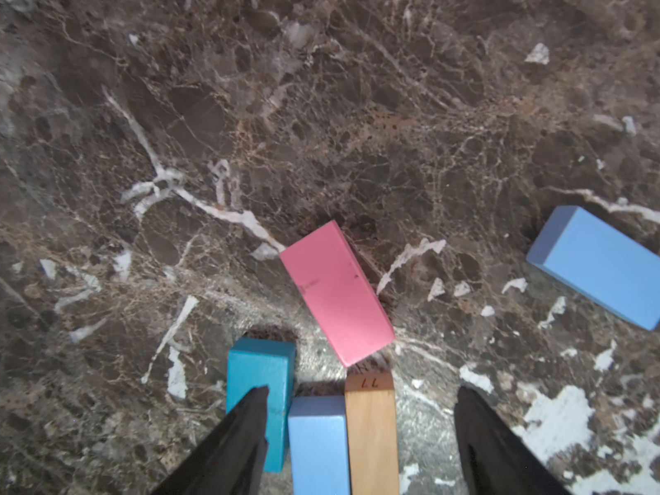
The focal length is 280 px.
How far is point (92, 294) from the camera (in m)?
0.145
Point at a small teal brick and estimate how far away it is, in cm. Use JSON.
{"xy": [260, 369], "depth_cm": 13.4}
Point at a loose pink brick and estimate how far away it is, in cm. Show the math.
Pixel: (336, 293)
Edges: (306, 236), (372, 353)
Span in pixels = √((372 − 306)² + (353 − 236)²) = 134 px
Actual span ≈ 6.0 cm
Distance = focal length × actual span ÷ span in pixels = 280 × 6.0 ÷ 134 = 12.5 cm
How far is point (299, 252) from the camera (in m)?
0.126
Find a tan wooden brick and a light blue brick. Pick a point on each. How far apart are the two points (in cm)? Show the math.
Tan wooden brick: pixel (371, 433), depth ≈ 13.6 cm
Light blue brick: pixel (316, 441), depth ≈ 13.8 cm
Offset in the image plane ≈ 2.8 cm
Depth offset = 13.8 − 13.6 = 0.2 cm
Distance = √(offset in the image plane² + depth offset²) = √(2.8² + 0.2²) = 2.8 cm
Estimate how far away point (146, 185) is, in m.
0.138
